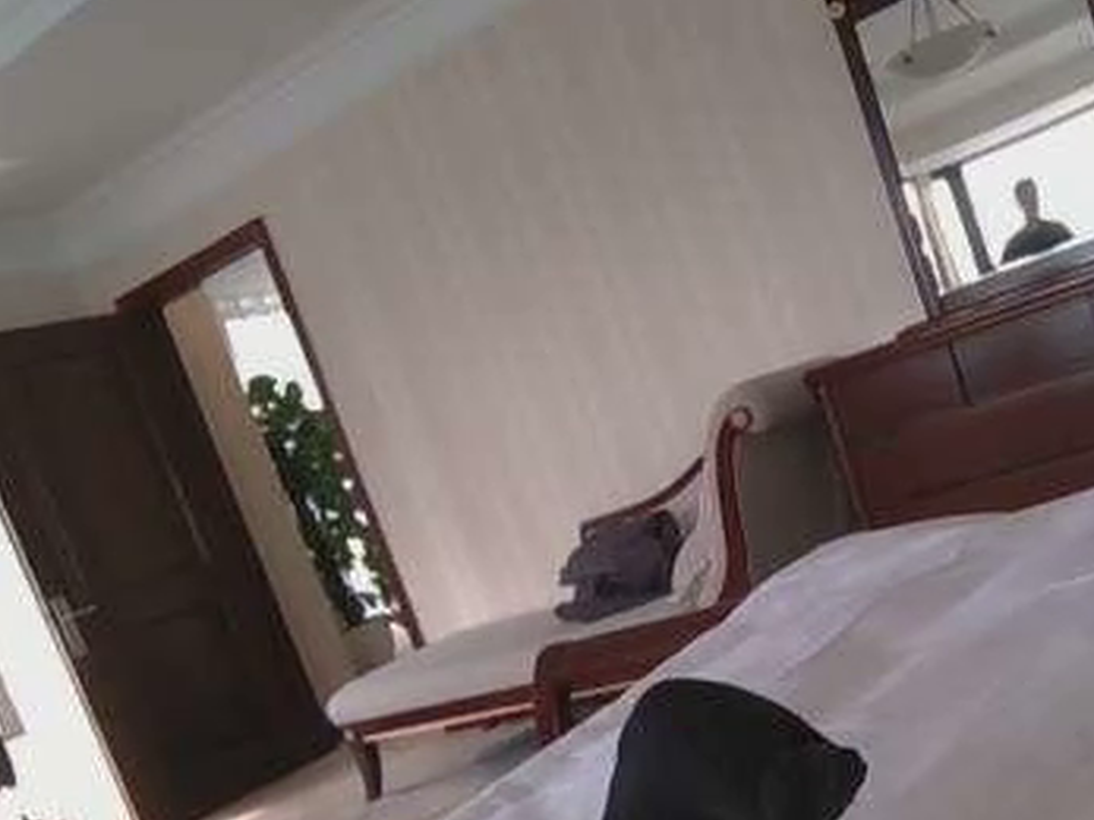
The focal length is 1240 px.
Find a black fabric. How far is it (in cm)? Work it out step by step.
Position in the image: (625, 556)
Opposite edges: (563, 583), (679, 544)
Size in the image = √((679 − 563)² + (583 − 544)²) = 122 px
Actual size ≈ 37.2 cm
Distance = focal length × actual size ÷ size in the image = 1240 × 37.2 ÷ 122 = 378.1 cm
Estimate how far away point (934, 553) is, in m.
1.359
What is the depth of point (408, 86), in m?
4.072
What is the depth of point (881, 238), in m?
3.498
